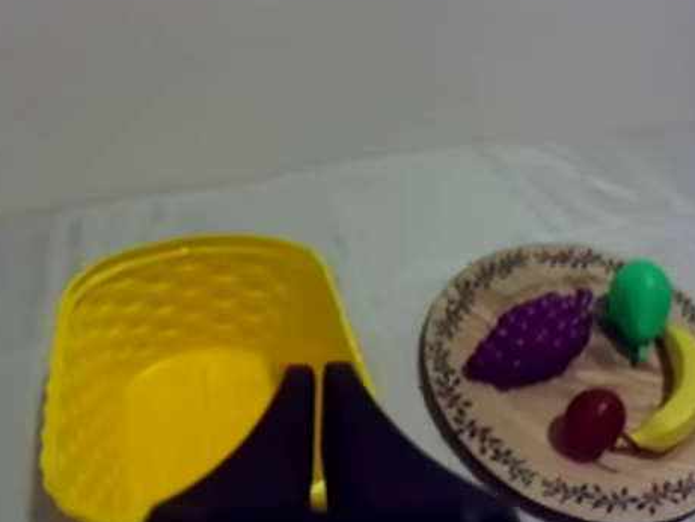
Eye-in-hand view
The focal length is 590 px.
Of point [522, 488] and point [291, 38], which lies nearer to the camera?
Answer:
Point [522, 488]
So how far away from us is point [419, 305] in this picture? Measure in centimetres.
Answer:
55.4 cm
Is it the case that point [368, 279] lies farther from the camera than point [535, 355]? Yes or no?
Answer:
Yes
